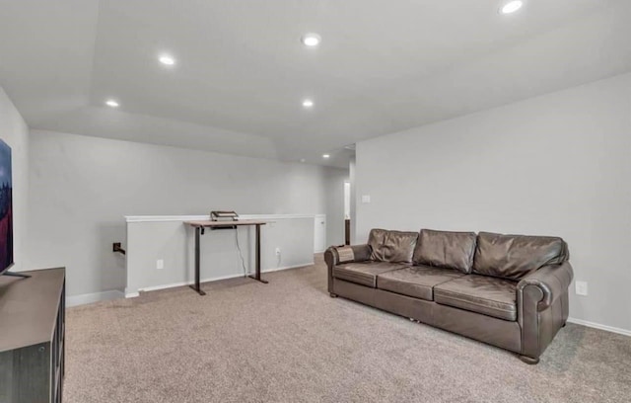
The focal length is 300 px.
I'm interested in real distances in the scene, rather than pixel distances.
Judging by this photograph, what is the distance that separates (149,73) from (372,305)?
3240 mm

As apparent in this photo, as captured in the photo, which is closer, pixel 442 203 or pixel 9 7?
pixel 9 7

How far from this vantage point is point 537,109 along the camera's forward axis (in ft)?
10.2

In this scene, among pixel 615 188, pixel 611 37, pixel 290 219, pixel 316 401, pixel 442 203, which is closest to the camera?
pixel 316 401

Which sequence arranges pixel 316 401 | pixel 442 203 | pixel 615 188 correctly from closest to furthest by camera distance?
pixel 316 401
pixel 615 188
pixel 442 203

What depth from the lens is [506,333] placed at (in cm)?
228

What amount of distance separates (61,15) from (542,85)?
155 inches

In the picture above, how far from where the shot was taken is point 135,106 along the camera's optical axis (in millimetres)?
3727

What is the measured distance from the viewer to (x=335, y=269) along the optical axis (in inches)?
144

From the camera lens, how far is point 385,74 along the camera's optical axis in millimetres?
2932

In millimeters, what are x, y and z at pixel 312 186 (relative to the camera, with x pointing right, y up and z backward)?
(-83, 368, -7238)

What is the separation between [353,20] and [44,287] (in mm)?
2489

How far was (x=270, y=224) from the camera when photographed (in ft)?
17.0

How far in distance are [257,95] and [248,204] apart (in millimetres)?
2999

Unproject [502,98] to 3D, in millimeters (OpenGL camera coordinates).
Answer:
(1992, 1099, -3201)

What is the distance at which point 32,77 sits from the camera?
265cm

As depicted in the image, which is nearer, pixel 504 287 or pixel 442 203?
pixel 504 287

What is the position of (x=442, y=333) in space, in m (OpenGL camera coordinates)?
(1.13, -1.18, -2.69)

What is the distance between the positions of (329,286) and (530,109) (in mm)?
2974

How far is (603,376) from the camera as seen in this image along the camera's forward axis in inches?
77.9

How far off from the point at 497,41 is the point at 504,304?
80.4 inches

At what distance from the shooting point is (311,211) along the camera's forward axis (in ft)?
23.7
